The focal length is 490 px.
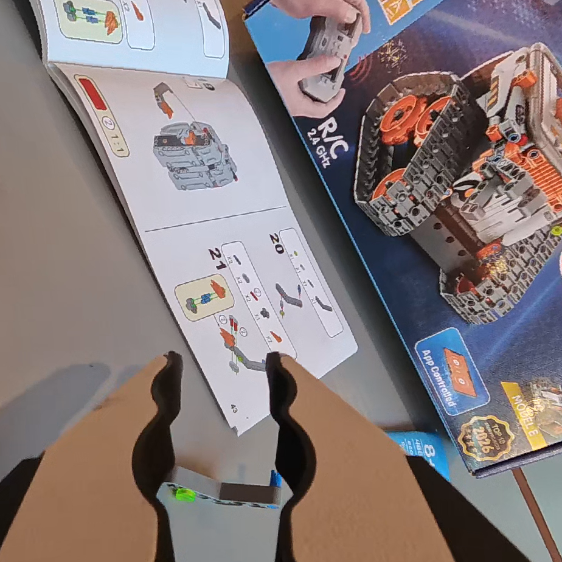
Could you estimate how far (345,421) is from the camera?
0.331 feet

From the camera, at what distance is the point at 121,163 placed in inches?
9.14

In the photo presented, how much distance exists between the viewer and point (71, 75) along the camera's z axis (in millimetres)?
234

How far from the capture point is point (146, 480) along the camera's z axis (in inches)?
3.48

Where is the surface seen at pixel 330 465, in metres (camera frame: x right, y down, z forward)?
(0.009, 0.035, 0.088)

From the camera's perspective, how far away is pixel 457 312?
0.309 metres

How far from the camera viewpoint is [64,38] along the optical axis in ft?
0.787

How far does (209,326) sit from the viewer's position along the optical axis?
0.235m

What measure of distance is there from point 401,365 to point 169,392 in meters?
0.260

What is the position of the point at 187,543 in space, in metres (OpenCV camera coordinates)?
(-0.038, 0.106, 0.175)

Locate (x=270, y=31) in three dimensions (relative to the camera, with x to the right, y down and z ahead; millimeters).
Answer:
(-9, -136, 333)

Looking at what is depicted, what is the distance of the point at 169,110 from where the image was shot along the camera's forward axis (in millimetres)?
271

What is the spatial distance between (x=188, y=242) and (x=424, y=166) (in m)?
0.148

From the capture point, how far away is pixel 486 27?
30.6cm
